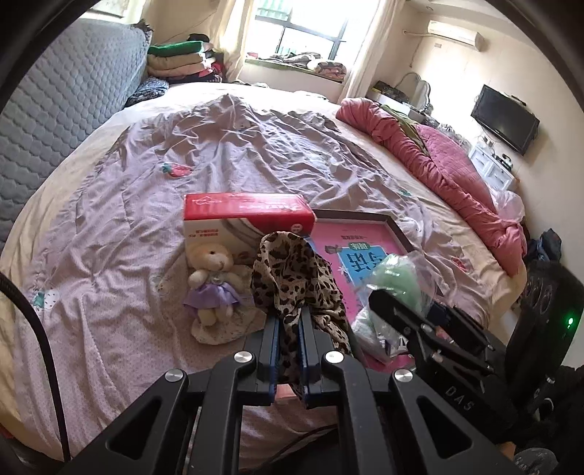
Please determine how far apart the point at (467, 304) and the point at (346, 202) are.
1: 376 mm 2: 757 mm
Answer: 1: 376 mm
the depth at the point at (242, 70)?
1: 3189 mm 2: 5094 mm 3: 1996 mm
Answer: 3: 1996 mm
How far off is the point at (346, 169) from whoever took this picture?
1: 571 mm 2: 375 mm 3: 246 mm
Answer: 1: 571 mm
How far away does the point at (346, 202) sit from the point where this was shot?
1: 220 mm 2: 477 mm 3: 2230 mm 4: 1031 mm
Answer: 2: 477 mm
Which is farther out, the point at (299, 271) or the point at (467, 304)?
1: the point at (299, 271) 2: the point at (467, 304)
Answer: 2: the point at (467, 304)
Can you measure the point at (299, 271) to the point at (346, 169)?
1: 1051 mm 2: 531 mm 3: 747 mm
Answer: 2: 531 mm
